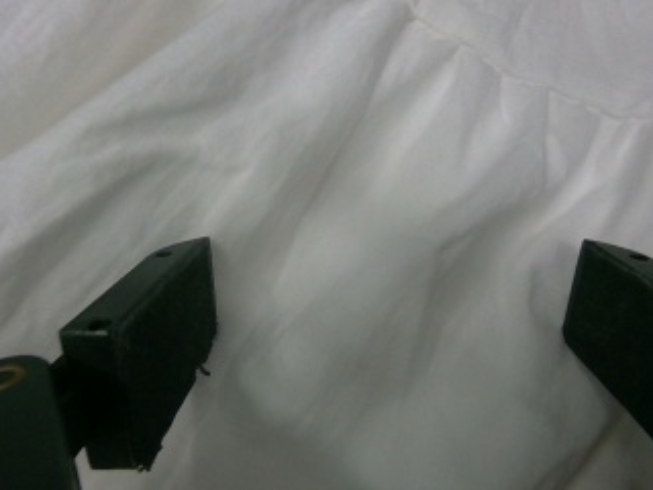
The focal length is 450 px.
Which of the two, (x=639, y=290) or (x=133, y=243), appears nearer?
(x=639, y=290)

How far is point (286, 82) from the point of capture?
146mm

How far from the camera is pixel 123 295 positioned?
7.4cm

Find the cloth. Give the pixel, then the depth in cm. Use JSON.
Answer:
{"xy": [374, 143], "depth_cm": 14.3}

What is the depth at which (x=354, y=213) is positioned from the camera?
0.14 metres

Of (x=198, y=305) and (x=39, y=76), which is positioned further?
(x=39, y=76)

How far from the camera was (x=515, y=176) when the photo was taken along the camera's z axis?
13.8 cm

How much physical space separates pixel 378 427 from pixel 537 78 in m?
0.13

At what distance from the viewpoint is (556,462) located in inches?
4.69

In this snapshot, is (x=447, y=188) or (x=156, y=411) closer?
(x=156, y=411)

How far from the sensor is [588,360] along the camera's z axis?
0.306 ft

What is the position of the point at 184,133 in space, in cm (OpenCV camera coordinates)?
(-4.4, -3.5, 14.1)

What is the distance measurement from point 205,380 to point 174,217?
0.06m

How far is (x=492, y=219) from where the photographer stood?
0.14 meters

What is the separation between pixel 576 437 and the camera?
119 mm

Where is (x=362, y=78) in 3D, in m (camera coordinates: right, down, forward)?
(0.012, -0.055, 0.146)

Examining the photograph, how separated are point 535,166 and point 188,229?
0.11m

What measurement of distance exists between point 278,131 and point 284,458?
9.5 centimetres
